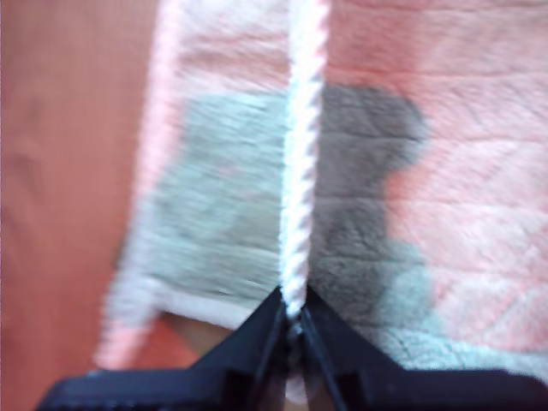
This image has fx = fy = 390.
Input: Depth of the spot at (x=70, y=277) from the viewer?
Output: Looks like 19.2 cm.
Input: For this image, is the camera closer to the spot at (x=68, y=181) or not, when compared with the spot at (x=334, y=271)?
Output: no
Input: Tell me the distance between the camera and the spot at (x=413, y=162).
Output: Maybe 14.1 cm.
Input: which is nearer, the spot at (x=206, y=240) or the spot at (x=495, y=319)
Output: The spot at (x=495, y=319) is nearer the lens.
Input: How far is the spot at (x=115, y=208) from me, looking through this camera?
Output: I'd estimate 18.2 cm.
Input: Estimate the real-world distance between the spot at (x=413, y=162) and the spot at (x=115, y=208).
Output: Approximately 13.4 cm.
